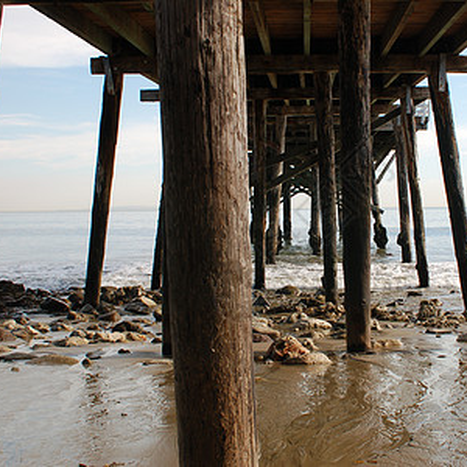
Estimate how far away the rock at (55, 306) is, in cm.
775.4
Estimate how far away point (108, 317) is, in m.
7.023
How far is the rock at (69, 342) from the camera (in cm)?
539.3
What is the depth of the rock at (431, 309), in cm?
691.8
